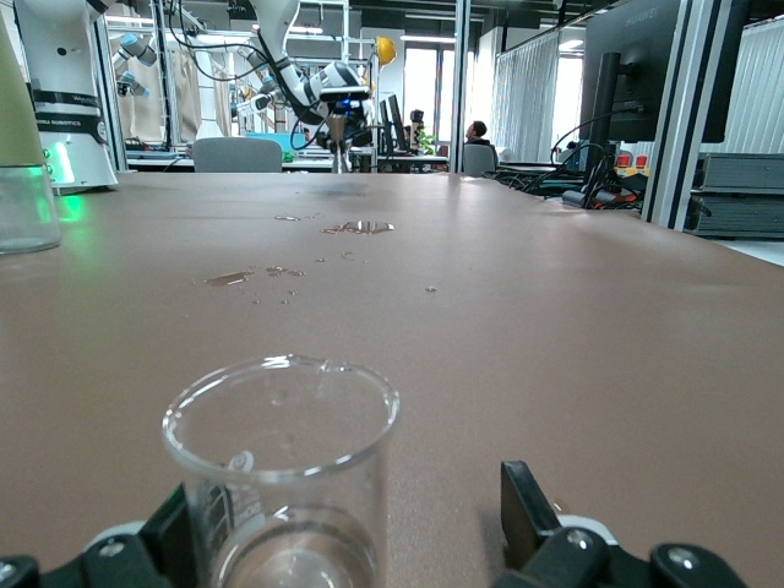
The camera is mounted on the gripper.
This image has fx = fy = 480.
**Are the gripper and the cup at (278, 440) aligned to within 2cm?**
No.

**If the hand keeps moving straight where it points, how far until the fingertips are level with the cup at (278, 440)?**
About 22mm along the axis.

